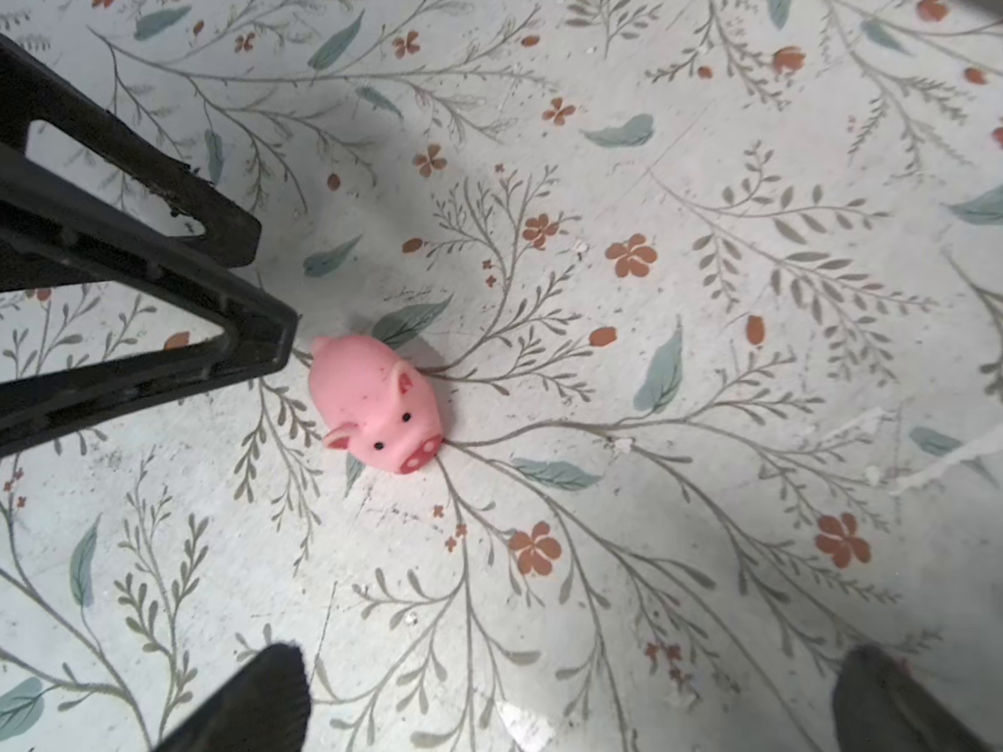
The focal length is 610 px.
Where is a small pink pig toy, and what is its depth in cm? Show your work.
Pixel: (379, 409)
Edges: (317, 410), (438, 398)
Apparent size = √((438 − 317)² + (410 − 398)²) = 122 px
Actual size ≈ 3.7 cm
Distance from the camera = focal length × actual size / apparent size = 610 × 3.7 / 122 = 18.5 cm
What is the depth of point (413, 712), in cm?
17.6
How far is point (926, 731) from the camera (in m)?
0.073
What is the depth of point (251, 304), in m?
0.136
